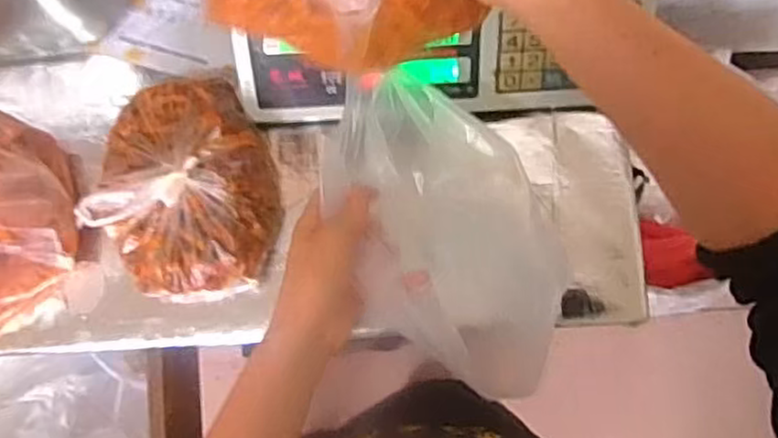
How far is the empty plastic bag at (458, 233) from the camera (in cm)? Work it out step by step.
Edges: (395, 68), (496, 400)
Actual size ≈ 23.5 cm
Size in the image = √((496 − 395)² + (400 − 68)²) = 347 px
Focal length ≈ 690 px
Distance from the camera = focal length × actual size ÷ size in the image = 690 × 23.5 ÷ 347 = 46.7 cm
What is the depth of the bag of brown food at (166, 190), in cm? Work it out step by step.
Edges: (179, 78), (179, 302)
Actual size ≈ 17.6 cm
Size in the image = 302 − 78 = 224 px
Distance from the camera = focal length × actual size ÷ size in the image = 690 × 17.6 ÷ 224 = 54.2 cm
